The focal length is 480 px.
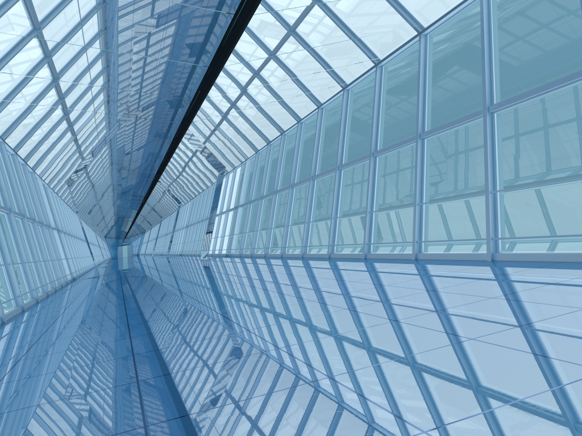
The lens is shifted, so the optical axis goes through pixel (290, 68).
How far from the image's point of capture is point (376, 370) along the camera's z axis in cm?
274

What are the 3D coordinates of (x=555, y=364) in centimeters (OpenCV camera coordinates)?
(133, 150, 243)

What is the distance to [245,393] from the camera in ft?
8.78

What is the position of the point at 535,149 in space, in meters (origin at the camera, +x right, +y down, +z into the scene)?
(24.51, 8.12, 48.31)

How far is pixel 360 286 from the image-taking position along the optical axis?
6.21 metres

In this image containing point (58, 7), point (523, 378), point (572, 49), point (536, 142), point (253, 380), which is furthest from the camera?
point (572, 49)

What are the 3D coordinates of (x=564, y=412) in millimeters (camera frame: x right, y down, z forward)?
(1078, 1357, 1895)

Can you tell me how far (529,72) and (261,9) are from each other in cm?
5233

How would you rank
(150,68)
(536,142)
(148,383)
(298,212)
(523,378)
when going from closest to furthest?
(523,378) < (148,383) < (150,68) < (298,212) < (536,142)

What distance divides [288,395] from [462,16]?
53747 mm

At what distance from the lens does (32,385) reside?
3.57 metres

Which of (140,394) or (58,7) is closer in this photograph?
(140,394)

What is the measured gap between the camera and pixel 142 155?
50.5 ft

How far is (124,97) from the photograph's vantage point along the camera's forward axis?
9.85 m

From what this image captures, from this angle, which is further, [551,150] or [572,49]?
[572,49]

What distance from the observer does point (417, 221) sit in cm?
897

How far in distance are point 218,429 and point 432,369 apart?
1.18m

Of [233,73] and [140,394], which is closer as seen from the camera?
[140,394]

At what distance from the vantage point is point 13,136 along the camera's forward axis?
13.7 meters

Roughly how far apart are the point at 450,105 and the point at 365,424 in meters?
47.1

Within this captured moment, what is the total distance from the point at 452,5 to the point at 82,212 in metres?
37.8

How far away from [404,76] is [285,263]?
35459mm

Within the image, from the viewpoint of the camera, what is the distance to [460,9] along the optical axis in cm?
946
